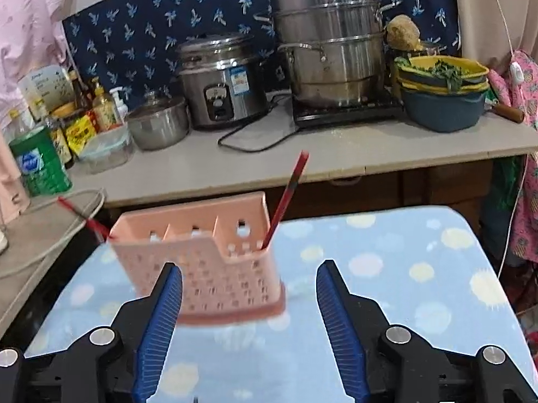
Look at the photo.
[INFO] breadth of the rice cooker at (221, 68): 22.8 cm
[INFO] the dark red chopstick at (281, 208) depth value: 33.3 cm
